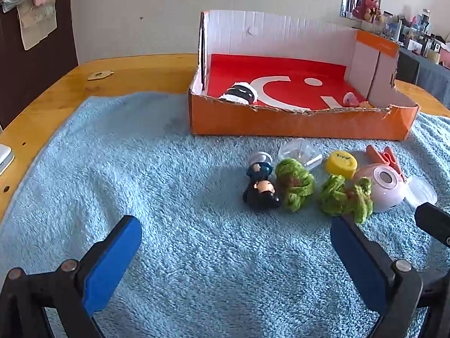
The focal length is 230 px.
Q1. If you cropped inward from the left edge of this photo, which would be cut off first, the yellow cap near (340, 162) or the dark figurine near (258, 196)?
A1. The dark figurine.

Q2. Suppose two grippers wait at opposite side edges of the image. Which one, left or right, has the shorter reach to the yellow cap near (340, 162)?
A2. Right.

